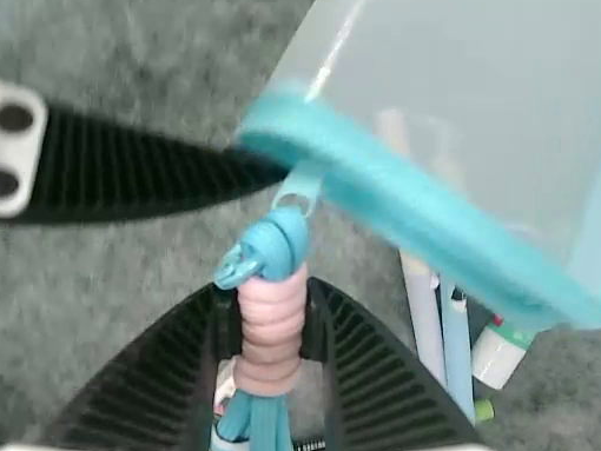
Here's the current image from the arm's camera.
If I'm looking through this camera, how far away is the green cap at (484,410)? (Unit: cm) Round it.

25 centimetres

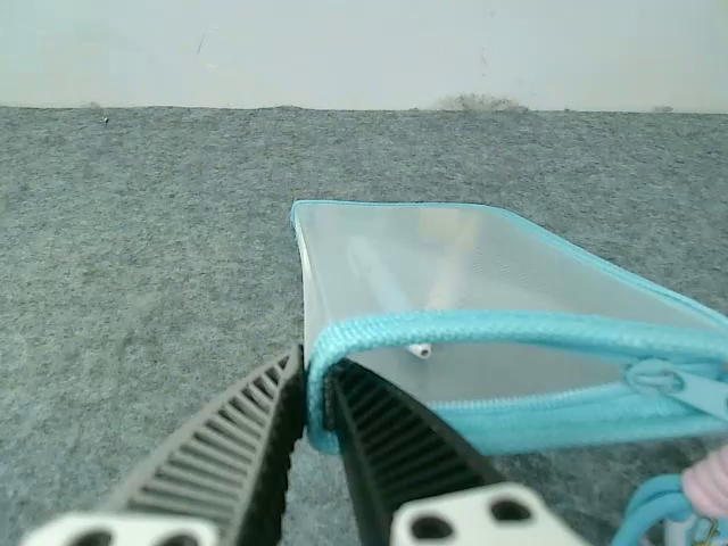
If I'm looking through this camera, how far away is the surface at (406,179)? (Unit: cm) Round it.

37 centimetres

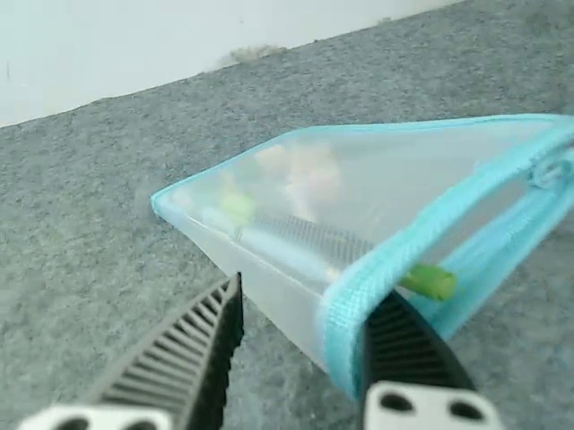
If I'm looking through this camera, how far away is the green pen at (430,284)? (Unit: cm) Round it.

12 centimetres

